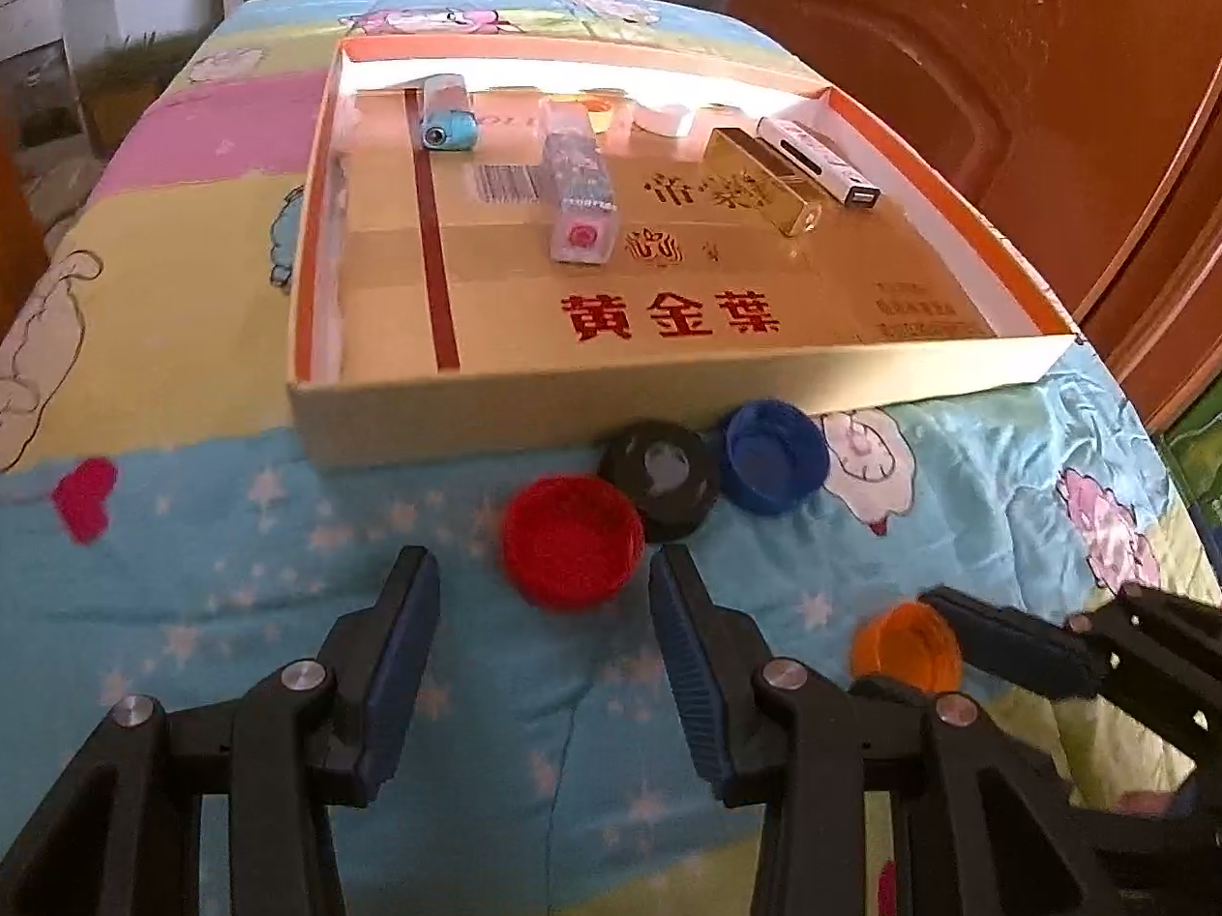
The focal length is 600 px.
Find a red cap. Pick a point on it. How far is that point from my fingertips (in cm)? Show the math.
Where the fingertips would meet: pixel (547, 562), depth ≈ 13.1 cm
Red cap: pixel (573, 541), depth ≈ 13.1 cm
Ahead = object depth − fingertip depth = 13.1 − 13.1 = 0.0 cm
Right of the fingertips ≈ 0.6 cm
Down from the fingertips ≈ -0.5 cm
Distance = √(ahead² + right² + down²) = √(0.0² + 0.6² + (-0.5)²) = 0.8 cm
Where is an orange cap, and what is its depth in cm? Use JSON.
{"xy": [911, 645], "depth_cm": 12.3}
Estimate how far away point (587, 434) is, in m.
0.148
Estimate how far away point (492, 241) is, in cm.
19.1
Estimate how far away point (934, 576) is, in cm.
14.2
